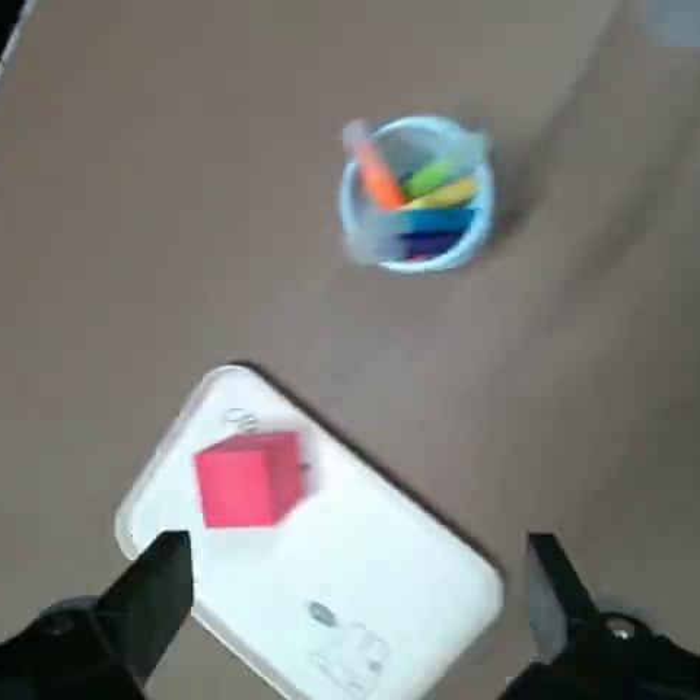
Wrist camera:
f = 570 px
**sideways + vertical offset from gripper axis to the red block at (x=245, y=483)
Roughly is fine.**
left 10 cm, down 7 cm

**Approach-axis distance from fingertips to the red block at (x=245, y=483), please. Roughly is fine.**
25 cm

